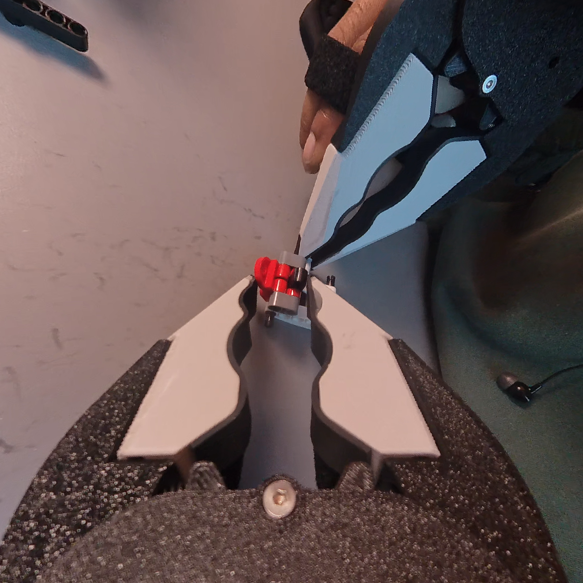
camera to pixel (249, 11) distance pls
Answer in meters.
0.233 m

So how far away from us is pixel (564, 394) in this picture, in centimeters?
18.0 cm

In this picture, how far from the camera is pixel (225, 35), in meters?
0.212 m

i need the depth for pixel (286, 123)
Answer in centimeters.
22.1 cm

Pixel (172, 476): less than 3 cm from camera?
no

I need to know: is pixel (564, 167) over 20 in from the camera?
no

